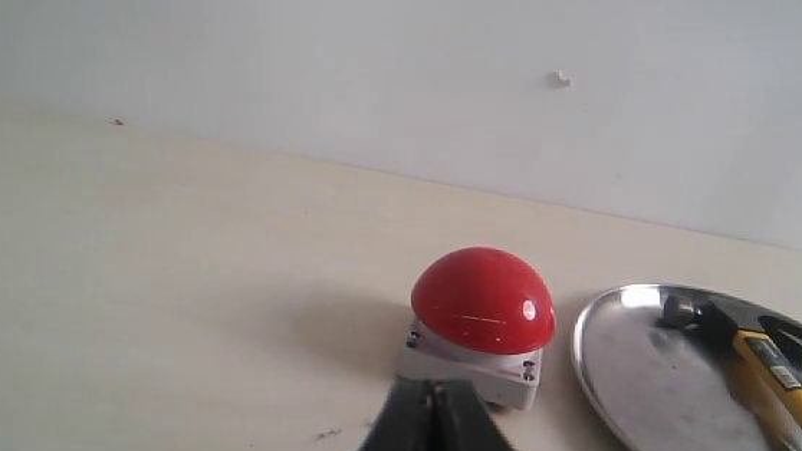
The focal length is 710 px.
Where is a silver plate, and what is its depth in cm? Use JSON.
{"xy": [651, 382], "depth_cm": 46.4}
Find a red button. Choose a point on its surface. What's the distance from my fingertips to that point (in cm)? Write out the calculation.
Where the fingertips would meet: at (433, 432), depth ≈ 12.0 cm
Red button: at (479, 298), depth ≈ 36.1 cm
Ahead = object depth - fingertip depth = 36.1 - 12.0 = 24.1 cm
Right of the fingertips ≈ 2.7 cm
Down from the fingertips ≈ -0.4 cm
Distance = √(ahead² + right² + down²) = √(24.1² + 2.7² + (-0.4)²) = 24.3 cm
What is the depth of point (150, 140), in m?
0.639
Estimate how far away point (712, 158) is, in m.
0.670
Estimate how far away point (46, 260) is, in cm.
45.3
